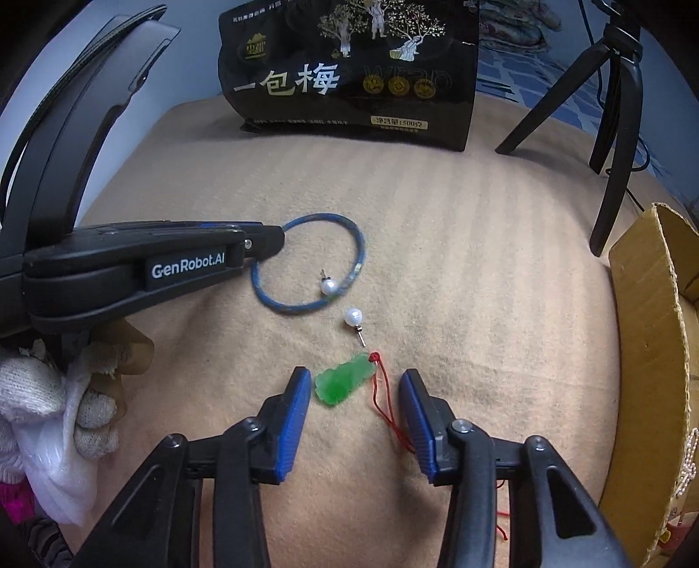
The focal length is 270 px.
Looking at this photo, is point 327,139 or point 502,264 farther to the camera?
point 327,139

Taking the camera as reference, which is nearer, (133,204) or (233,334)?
(233,334)

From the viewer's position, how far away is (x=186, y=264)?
0.068m

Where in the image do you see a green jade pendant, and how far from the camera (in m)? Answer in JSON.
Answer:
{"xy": [345, 379], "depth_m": 0.122}

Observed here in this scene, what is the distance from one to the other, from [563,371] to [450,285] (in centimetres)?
8.0

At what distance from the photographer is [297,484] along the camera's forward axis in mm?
103

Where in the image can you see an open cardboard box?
(651, 350)

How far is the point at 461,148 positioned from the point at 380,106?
0.075m

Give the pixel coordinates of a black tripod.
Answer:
(612, 109)

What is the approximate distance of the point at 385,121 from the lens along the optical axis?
0.592ft

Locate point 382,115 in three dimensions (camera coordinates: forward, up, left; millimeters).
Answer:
(176, 151, -25)

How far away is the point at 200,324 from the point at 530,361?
0.186 meters

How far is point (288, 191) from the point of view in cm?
18.2

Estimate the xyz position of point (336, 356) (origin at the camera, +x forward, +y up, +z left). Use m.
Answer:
(0.127, -0.025, 0.007)

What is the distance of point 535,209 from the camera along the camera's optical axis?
5.95 inches

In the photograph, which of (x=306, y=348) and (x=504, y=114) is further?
(x=504, y=114)

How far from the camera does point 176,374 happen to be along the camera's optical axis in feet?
0.436

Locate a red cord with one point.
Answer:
(389,417)

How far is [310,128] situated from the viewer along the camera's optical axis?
0.213 meters

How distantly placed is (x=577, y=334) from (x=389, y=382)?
11.3cm

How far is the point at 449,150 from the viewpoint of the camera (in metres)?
0.185
